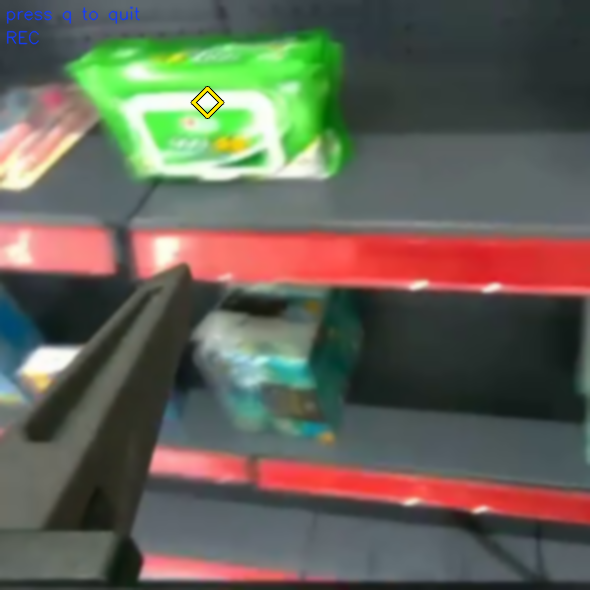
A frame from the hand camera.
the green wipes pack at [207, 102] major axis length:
18.5 cm
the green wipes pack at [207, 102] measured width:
10.8 cm
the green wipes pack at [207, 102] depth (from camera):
39.6 cm
